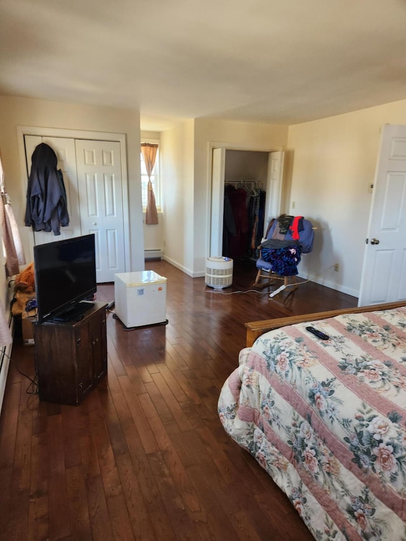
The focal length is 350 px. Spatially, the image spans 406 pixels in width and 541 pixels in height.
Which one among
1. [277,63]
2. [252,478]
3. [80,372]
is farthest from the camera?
[277,63]

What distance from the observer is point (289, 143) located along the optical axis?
5.63m

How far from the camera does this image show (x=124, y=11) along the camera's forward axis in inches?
74.9

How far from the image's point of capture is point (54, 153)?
170 inches

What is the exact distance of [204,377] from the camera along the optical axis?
2.66m

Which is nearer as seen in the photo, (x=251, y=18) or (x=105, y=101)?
(x=251, y=18)

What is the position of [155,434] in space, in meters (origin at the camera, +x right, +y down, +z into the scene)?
(-0.28, 0.96, 2.05)

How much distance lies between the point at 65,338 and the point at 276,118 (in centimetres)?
427

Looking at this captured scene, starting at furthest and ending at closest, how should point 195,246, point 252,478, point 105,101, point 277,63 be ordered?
point 195,246, point 105,101, point 277,63, point 252,478

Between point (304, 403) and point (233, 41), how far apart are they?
222cm

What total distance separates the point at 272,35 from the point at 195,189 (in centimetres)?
310

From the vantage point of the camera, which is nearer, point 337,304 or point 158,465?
point 158,465

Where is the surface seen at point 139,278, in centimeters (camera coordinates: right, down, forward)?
(-63, 8, 346)

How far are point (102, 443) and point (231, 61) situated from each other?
2.75m

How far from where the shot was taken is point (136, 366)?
2.79 metres

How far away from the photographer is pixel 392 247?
141 inches

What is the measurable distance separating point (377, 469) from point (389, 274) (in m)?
2.94

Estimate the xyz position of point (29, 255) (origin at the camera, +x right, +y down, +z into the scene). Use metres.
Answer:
(-2.22, -0.19, 4.45)

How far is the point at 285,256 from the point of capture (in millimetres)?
4574

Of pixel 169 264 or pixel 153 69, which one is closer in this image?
pixel 153 69

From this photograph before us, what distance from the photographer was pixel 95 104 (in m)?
4.31

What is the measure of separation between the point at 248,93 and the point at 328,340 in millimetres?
2861

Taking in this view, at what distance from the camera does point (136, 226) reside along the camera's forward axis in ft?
16.4
